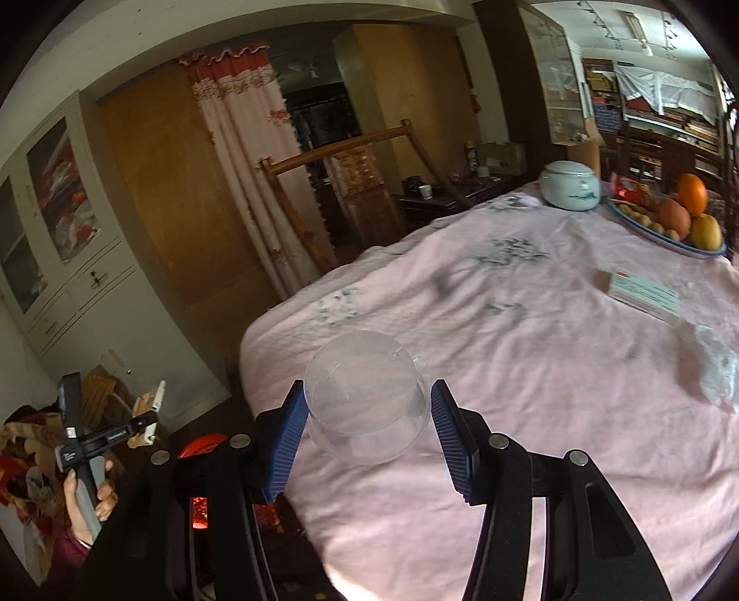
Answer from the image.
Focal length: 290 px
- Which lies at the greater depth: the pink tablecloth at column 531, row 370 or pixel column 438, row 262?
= pixel column 438, row 262
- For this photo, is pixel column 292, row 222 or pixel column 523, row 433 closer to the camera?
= pixel column 523, row 433
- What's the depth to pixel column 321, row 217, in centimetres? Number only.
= 170.0
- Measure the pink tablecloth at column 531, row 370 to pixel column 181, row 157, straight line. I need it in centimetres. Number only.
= 169.0
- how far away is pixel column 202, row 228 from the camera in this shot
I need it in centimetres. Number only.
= 132.5
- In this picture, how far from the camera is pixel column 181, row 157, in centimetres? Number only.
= 108.9
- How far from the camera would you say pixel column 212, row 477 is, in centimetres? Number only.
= 5.8
